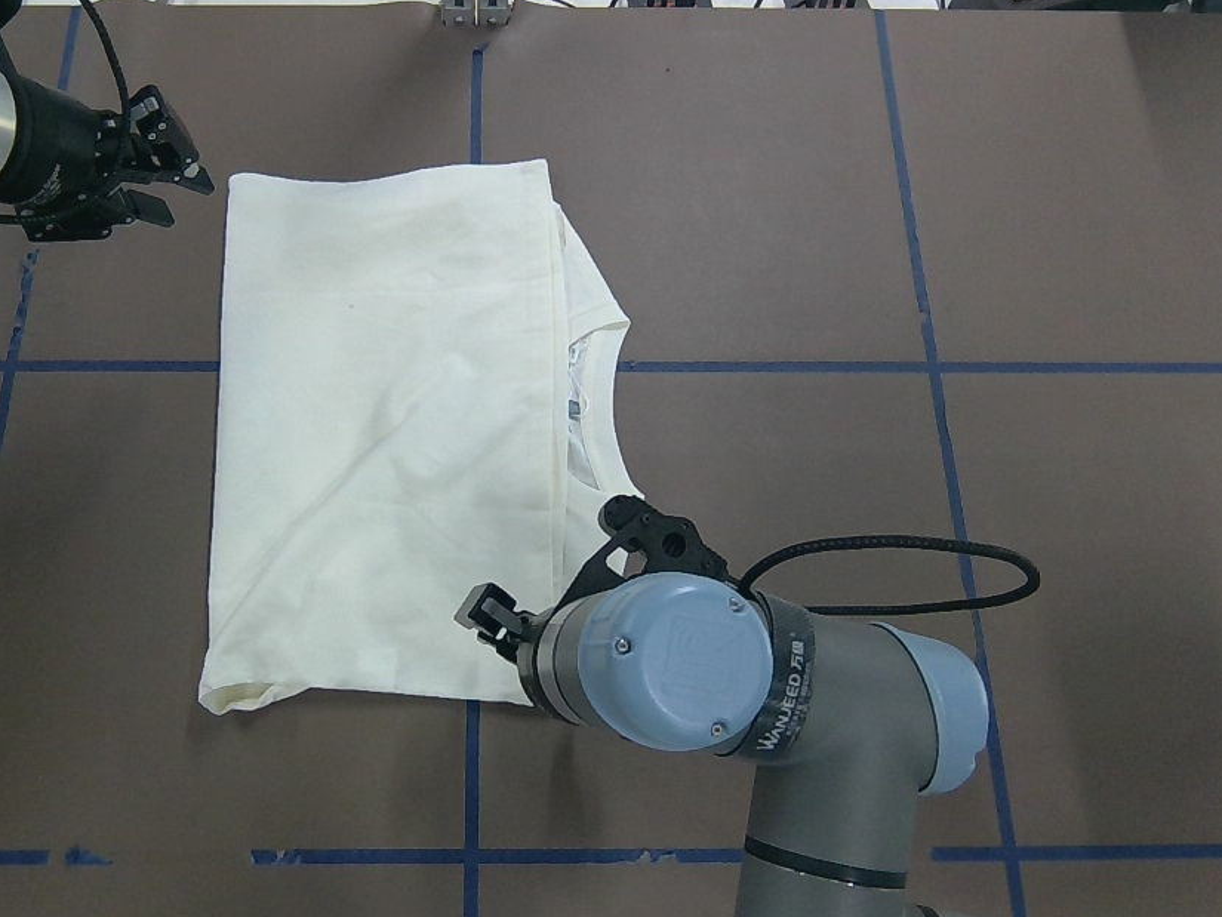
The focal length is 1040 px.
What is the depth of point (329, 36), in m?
1.028
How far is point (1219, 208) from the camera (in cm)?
97.2
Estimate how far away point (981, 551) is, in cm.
83.3
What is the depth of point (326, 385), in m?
0.886
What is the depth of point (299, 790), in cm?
77.4
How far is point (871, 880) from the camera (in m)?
0.463
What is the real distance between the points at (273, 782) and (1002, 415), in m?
0.675
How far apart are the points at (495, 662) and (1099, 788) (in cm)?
46.8
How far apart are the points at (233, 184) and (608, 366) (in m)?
0.386
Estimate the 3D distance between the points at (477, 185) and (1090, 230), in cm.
56.9
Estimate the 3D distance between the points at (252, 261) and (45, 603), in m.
0.338
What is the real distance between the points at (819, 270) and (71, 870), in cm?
78.9
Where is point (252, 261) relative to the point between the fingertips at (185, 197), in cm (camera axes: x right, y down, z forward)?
1.3, 1.3, 15.2
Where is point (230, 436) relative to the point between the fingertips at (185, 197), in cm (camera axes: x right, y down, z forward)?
0.8, 17.0, 9.5
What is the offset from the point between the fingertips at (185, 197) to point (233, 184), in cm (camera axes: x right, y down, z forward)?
-1.5, -6.7, 19.2
